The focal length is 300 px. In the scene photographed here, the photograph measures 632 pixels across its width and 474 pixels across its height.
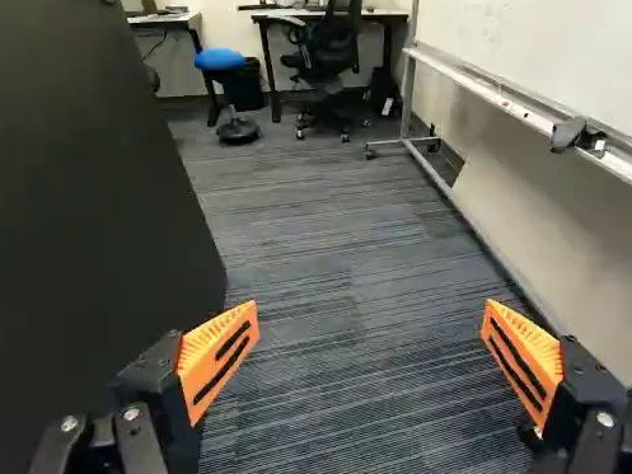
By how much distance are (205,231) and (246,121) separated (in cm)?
173.6

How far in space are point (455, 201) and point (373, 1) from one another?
7.772 ft

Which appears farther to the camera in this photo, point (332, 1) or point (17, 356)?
point (332, 1)

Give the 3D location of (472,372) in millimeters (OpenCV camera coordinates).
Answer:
(525, 459, 950)

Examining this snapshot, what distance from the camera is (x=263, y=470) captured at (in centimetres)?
84.6

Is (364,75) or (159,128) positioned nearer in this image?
(159,128)

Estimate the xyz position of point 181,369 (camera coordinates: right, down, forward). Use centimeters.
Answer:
(-5.4, 5.4, 13.2)

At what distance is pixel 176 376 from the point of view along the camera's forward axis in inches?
5.03

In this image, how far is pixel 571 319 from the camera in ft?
3.051

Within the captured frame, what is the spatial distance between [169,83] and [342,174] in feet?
7.123

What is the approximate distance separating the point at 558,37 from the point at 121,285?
48.60 inches

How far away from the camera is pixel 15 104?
1.442 ft

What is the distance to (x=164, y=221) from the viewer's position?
85.8cm

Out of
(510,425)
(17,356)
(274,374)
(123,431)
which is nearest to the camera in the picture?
(123,431)

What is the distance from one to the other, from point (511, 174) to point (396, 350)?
0.889 metres

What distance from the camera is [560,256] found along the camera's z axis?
96.5cm

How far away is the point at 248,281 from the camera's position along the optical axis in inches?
54.77

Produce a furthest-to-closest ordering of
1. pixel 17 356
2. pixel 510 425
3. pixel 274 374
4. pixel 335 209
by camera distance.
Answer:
pixel 335 209
pixel 274 374
pixel 510 425
pixel 17 356

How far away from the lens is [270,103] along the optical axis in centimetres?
323.4

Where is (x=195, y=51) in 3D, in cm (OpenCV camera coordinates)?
(-107.9, -169.4, 298.8)

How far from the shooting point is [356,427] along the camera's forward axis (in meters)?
0.886

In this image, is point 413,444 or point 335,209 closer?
point 413,444

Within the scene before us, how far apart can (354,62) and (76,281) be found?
7.640 feet
